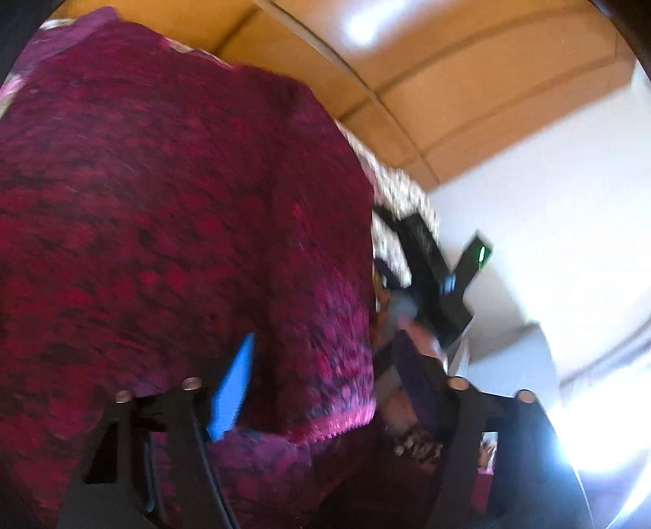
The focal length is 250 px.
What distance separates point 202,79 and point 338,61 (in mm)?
367

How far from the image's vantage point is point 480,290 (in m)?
1.123

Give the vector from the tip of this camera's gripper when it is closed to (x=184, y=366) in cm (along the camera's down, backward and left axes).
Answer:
(0.9, 3.0, 6.7)

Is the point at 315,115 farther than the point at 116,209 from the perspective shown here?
Yes

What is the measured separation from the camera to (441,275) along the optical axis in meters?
0.199

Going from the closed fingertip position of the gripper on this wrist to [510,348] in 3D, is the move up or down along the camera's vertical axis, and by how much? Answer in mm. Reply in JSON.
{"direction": "down", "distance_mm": 275}

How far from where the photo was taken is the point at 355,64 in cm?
42.0

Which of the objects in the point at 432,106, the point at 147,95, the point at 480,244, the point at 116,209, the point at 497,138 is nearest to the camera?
the point at 116,209

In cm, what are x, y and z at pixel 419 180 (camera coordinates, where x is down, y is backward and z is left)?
(-42.2, -102.9, -42.8)

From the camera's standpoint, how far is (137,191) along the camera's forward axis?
0.111m

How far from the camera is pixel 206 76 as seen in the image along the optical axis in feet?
0.654

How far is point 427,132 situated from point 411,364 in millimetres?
877

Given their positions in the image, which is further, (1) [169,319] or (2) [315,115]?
(2) [315,115]

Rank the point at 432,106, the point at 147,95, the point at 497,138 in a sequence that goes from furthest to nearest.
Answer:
the point at 497,138 → the point at 432,106 → the point at 147,95

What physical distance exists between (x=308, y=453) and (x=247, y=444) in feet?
0.172

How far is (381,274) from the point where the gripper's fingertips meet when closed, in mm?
223

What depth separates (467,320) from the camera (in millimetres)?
194

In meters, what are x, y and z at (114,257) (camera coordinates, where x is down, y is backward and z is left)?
(-0.008, -0.091, 0.102)

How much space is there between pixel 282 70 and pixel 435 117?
0.522 meters

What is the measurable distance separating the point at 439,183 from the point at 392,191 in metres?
0.580

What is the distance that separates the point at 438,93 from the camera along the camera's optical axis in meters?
0.542

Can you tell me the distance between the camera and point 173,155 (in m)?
0.139

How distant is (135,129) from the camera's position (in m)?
0.121

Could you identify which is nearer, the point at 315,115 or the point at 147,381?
the point at 147,381

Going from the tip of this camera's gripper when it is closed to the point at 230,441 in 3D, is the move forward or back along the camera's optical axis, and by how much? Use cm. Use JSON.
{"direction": "back", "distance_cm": 2.0}

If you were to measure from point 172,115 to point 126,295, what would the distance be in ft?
0.512

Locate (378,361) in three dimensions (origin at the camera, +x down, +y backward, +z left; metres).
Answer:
(0.080, -0.215, -0.049)
